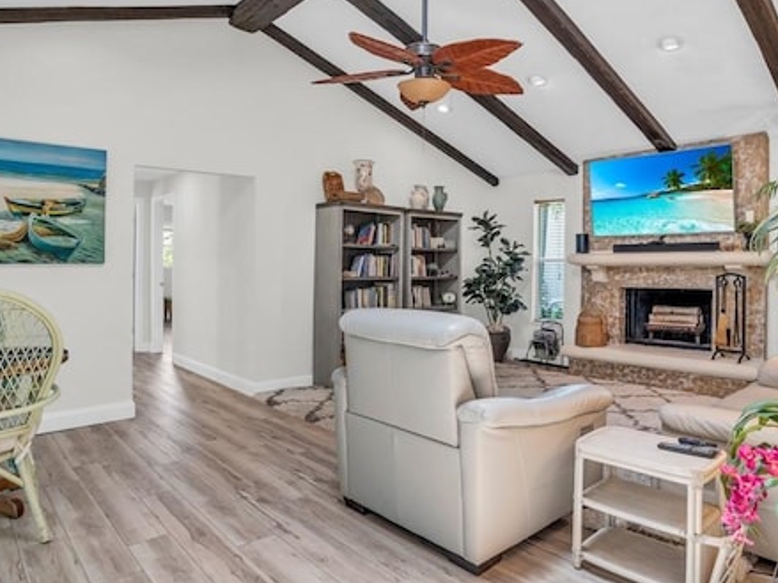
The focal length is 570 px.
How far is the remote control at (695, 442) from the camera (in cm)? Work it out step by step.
Edges: (677, 439), (717, 445)
Physical span parallel to the image plane ≈ 16.3 cm
Span in pixels = √((717 - 677)² + (445 - 439)²) = 40 px
Depth = focal length · physical span / span in pixels = 570 · 16.3 / 40 = 232.3 cm
